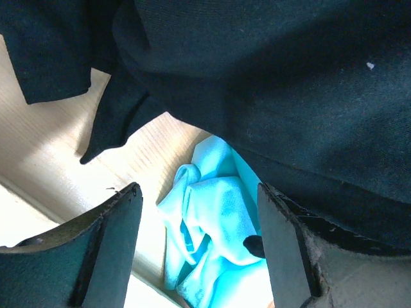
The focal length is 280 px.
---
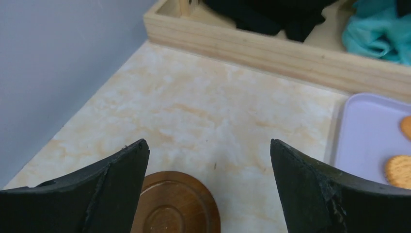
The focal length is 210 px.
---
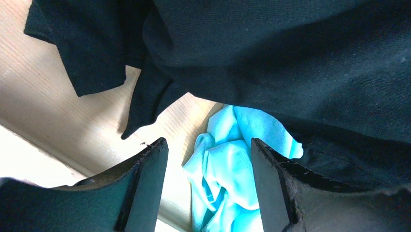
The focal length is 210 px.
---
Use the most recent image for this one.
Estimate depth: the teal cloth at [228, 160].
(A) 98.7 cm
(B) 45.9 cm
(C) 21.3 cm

C

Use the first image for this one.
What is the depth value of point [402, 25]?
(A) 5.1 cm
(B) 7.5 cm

B

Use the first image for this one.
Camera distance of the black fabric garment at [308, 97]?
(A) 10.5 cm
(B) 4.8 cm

A

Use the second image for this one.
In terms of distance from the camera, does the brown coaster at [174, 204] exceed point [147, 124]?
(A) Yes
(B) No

B

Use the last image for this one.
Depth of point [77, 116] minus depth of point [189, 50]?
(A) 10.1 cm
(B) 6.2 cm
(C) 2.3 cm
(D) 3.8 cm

B

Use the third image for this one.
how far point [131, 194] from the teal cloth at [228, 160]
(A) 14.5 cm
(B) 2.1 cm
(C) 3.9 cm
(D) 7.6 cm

A

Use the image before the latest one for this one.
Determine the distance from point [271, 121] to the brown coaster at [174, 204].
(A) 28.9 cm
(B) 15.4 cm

B

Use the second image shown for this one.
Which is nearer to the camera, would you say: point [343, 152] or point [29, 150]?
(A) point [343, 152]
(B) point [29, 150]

A

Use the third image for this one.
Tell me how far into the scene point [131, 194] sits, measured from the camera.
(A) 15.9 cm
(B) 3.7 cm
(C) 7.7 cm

C

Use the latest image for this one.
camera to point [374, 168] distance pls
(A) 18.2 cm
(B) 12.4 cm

B

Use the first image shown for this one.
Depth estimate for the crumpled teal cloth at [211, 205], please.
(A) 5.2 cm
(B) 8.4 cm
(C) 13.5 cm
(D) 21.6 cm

D

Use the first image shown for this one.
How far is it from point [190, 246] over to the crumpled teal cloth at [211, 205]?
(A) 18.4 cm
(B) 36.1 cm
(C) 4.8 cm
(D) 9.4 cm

C

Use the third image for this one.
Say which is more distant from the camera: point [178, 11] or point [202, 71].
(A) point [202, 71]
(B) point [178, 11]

A

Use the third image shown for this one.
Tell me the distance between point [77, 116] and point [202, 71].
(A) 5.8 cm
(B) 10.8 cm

B

